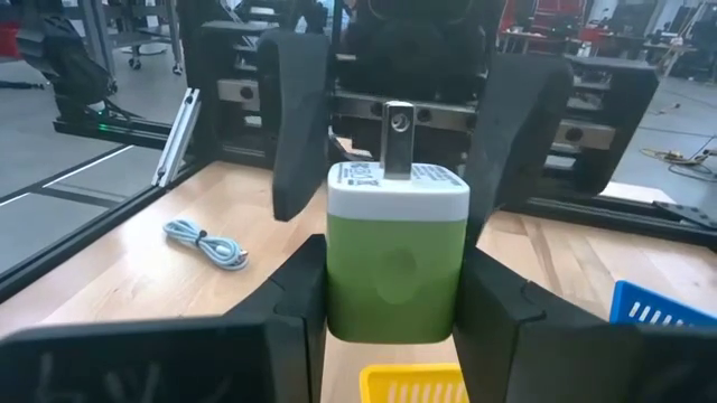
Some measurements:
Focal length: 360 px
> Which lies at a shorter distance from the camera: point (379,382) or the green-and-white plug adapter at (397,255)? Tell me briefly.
The green-and-white plug adapter at (397,255), it seems.
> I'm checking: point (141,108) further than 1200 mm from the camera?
Yes.
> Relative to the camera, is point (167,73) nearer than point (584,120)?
No.
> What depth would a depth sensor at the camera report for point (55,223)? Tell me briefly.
That's 1680 mm.
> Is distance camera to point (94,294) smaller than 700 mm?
Yes.
